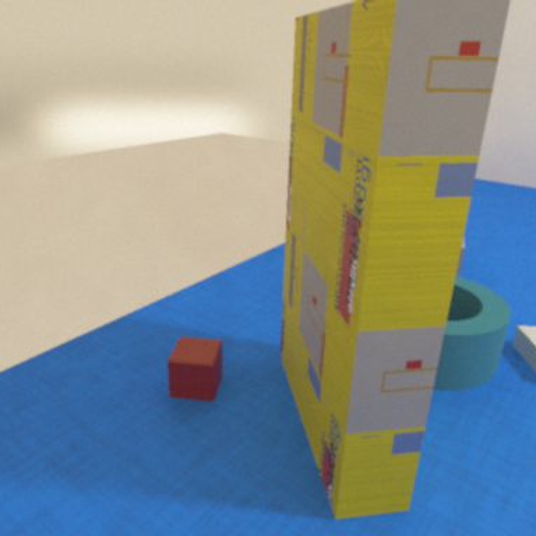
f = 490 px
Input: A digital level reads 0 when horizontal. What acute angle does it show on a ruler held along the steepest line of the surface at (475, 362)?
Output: 90 deg
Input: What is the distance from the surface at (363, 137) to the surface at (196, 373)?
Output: 8.1 inches
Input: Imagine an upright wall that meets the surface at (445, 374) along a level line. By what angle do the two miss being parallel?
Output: 0 deg
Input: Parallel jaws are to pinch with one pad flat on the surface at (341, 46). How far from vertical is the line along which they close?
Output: 90 deg
